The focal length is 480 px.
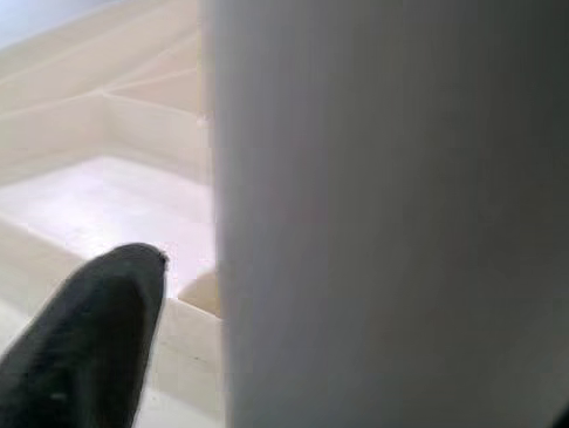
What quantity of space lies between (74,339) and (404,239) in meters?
0.045

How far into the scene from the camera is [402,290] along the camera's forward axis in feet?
0.189

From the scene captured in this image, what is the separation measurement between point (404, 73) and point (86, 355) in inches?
2.12

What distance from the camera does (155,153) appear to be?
1.006ft

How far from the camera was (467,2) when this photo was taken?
0.106ft

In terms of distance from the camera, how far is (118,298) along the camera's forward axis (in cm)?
7.2

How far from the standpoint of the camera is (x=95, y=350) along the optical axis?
0.064 meters

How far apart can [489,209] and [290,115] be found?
2.4cm

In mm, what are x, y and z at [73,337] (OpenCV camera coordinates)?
(-29, 17, 63)

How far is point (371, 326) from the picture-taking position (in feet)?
0.198

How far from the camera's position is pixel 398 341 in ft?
0.197

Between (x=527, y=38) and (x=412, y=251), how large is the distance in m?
0.029

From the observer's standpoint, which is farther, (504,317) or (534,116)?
(504,317)

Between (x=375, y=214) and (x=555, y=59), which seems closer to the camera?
(x=555, y=59)

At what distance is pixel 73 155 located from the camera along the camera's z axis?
30.2 cm

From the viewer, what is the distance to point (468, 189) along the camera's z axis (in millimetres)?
47

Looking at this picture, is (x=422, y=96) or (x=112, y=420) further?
(x=112, y=420)

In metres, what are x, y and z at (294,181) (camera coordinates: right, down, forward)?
(0.001, -0.004, 0.062)

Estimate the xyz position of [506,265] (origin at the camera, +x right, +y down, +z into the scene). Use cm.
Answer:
(2.5, 0.6, 5.5)
